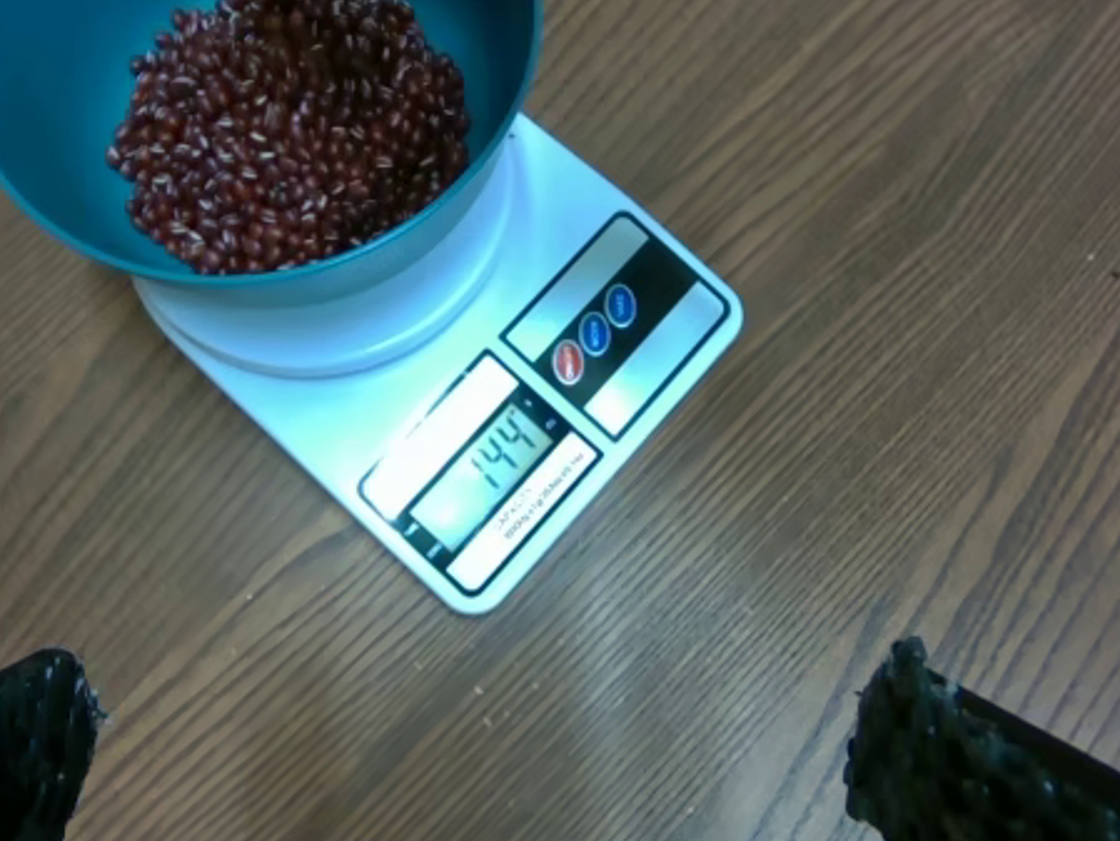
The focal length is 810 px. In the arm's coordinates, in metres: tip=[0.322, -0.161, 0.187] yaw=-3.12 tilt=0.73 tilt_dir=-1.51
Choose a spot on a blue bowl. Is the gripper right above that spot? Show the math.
Blue bowl: pixel (61, 18)
Where the gripper would land: (502, 658)
Gap right in the picture ~ -0.143 m
Gap up in the picture ~ 0.195 m
Picture right, in the arm's axes = (cos(yaw), sin(yaw)) = (cos(-3.12), sin(-3.12)) = (-1.000, -0.022)
Picture up, in the arm's axes = (-sin(yaw), cos(yaw)) = (0.022, -1.000)
Move = gap right * picture right + gap up * picture up = -0.143 * (-1.000, -0.022) + 0.195 * (0.022, -1.000) = (0.147, -0.192) m
Goal = tip + move = (0.322, -0.161) + (0.147, -0.192) = (0.469, -0.353) m
Length of the move = sqrt(0.147**2 + (-0.192)**2) = 0.242 m
Lined up (within 0.02 m)? 0.242 >= 0.02, so no
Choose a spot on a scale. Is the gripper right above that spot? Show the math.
Scale: pixel (465, 393)
Where the gripper would land: (502, 658)
Gap right in the picture ~ -0.014 m
Gap up in the picture ~ 0.088 m
Picture right, in the arm's axes = (cos(yaw), sin(yaw)) = (cos(-3.12), sin(-3.12)) = (-1.000, -0.022)
Picture up, in the arm's axes = (-sin(yaw), cos(yaw)) = (0.022, -1.000)
Move = gap right * picture right + gap up * picture up = -0.014 * (-1.000, -0.022) + 0.088 * (0.022, -1.000) = (0.016, -0.088) m
Goal = tip + move = (0.322, -0.161) + (0.016, -0.088) = (0.338, -0.249) m
Length of the move = sqrt(0.016**2 + (-0.088)**2) = 0.089 m
Lined up (within 0.02 m)? 0.089 >= 0.02, so no
